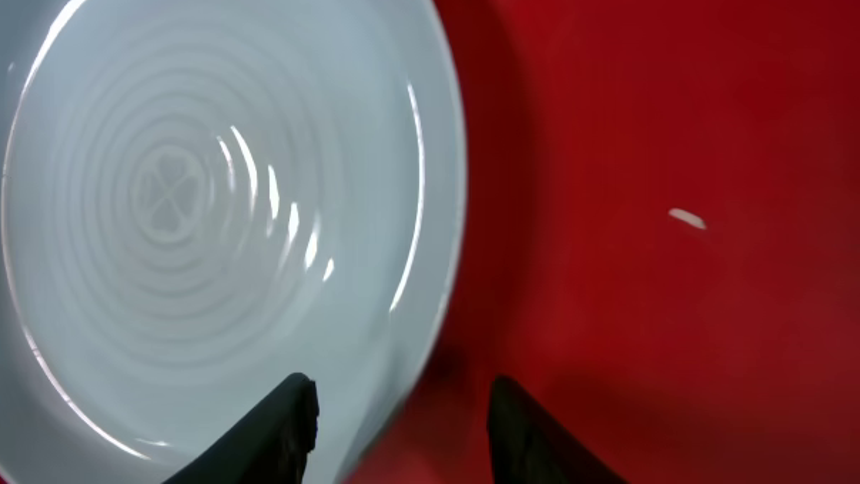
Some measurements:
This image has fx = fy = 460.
The approach depth from the fingertips to the pale blue plate located at (204, 214) is about 54 mm.
Expressed in the hand's own frame, the displacement to the bare red serving tray located at (661, 113) is 57 mm to the right, 52 mm up and 30 mm forward.
The sideways and vertical offset from the gripper's axis to the pale blue plate located at (204, 214) is 58 mm to the left and 17 mm up.
